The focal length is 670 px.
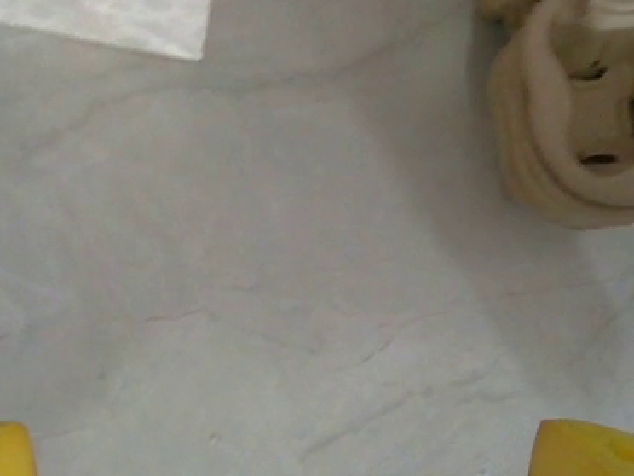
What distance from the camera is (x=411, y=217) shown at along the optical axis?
1.194 feet

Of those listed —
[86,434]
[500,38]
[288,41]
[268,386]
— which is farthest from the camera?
[500,38]

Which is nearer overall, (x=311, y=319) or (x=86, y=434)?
(x=86, y=434)

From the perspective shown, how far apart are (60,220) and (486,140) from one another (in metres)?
0.235

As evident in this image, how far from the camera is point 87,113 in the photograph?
33.3 cm

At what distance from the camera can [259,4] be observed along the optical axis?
0.367 meters

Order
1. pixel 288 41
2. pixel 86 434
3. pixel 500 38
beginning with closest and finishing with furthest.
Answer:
1. pixel 86 434
2. pixel 288 41
3. pixel 500 38

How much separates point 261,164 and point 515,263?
0.149 m

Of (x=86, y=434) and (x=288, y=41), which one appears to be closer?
(x=86, y=434)

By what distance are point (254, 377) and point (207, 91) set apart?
0.493 ft

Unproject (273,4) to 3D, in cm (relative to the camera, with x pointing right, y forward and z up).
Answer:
(-2.5, 36.9, 13.1)

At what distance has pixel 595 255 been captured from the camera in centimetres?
38.6

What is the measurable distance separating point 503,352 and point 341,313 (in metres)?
0.090

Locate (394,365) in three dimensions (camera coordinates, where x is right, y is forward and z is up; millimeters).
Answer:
(39, 347, -65)

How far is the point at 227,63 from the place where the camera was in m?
0.356

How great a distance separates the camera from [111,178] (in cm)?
33.1

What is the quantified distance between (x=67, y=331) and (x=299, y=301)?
114mm

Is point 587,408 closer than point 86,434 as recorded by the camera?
No

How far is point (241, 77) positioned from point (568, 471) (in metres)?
0.302

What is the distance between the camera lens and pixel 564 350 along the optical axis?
37.0 cm

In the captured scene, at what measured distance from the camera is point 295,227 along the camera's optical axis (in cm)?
34.8

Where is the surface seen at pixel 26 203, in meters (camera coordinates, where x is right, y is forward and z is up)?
(-0.142, 0.319, 0.017)

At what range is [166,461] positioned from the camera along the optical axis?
1.027 feet
